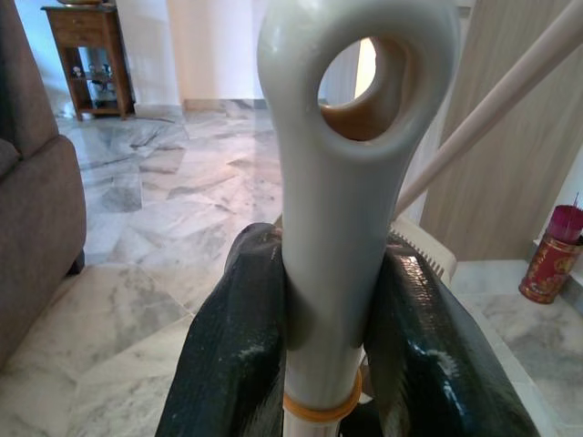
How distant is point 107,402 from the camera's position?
0.820m

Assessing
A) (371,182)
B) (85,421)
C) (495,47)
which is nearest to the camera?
(371,182)

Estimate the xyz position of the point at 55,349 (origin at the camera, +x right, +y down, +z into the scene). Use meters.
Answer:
(-0.597, 0.331, 0.917)

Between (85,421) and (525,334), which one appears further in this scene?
(525,334)

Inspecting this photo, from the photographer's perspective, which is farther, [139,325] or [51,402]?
[139,325]

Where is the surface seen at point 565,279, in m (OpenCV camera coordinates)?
(0.793, 0.183, 1.072)

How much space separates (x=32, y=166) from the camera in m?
0.848

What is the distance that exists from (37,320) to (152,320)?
0.301 metres

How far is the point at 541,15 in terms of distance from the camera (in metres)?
0.914

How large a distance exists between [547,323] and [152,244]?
1.258m

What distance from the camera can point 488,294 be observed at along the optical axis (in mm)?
1142

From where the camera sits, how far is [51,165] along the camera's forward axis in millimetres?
903

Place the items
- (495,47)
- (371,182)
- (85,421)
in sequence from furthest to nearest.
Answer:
(495,47), (85,421), (371,182)

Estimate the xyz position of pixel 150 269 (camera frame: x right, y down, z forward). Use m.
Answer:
(-0.459, 0.171, 1.179)

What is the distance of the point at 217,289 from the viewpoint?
70mm

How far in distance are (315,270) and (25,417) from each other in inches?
40.23

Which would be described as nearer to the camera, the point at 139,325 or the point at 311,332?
the point at 311,332

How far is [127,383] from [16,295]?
12.26 inches

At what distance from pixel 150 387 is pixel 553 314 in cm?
112.5

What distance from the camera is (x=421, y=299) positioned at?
0.067 meters

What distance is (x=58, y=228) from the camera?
936mm

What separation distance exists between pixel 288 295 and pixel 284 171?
0.087 feet

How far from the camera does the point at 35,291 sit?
0.863 metres
